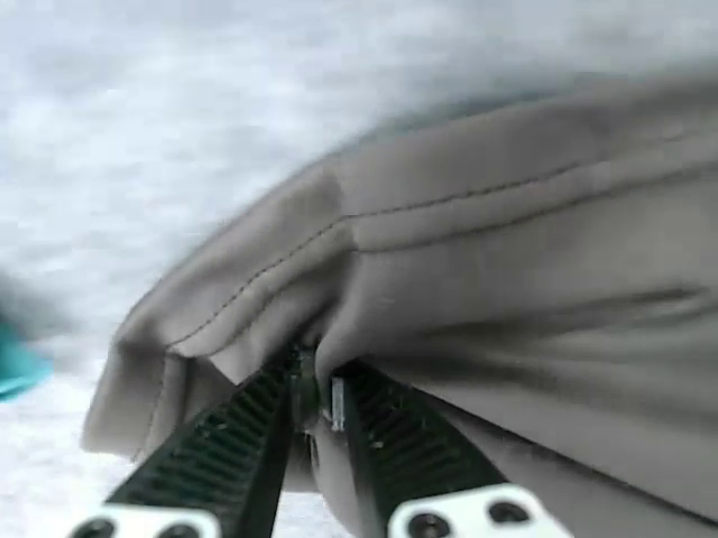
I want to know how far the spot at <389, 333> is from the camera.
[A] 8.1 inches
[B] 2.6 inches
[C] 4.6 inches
[C]
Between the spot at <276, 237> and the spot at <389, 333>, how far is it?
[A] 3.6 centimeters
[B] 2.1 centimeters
[A]
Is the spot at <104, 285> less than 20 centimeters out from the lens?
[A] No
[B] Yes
[B]
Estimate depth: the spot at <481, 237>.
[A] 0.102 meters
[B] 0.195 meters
[A]
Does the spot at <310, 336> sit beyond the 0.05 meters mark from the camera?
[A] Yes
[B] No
[A]
